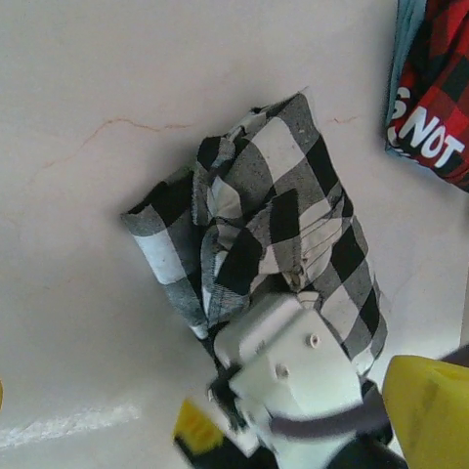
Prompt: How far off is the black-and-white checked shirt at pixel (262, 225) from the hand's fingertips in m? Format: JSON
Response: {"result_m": 0.164}

